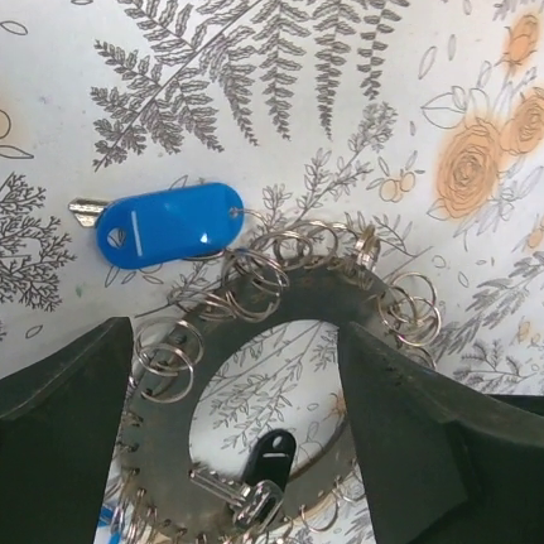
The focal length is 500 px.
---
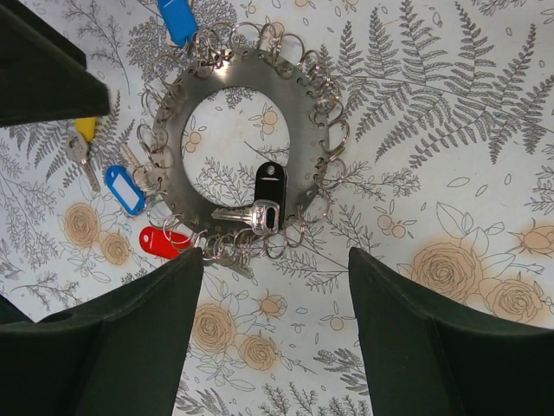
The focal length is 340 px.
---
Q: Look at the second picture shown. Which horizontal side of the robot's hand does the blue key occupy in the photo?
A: left
